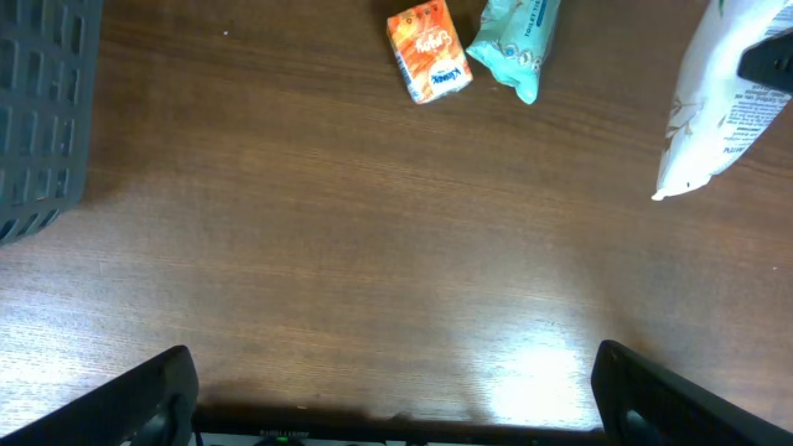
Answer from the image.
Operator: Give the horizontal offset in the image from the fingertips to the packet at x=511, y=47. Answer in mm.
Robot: Right 96 mm
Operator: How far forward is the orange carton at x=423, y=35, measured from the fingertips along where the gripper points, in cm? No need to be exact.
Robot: Approximately 31 cm
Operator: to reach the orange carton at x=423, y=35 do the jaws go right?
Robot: Yes
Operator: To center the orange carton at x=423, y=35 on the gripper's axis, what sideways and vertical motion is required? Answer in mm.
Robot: Right 22 mm / up 66 mm
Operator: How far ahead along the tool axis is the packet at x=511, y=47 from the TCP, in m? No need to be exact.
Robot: Approximately 0.30 m
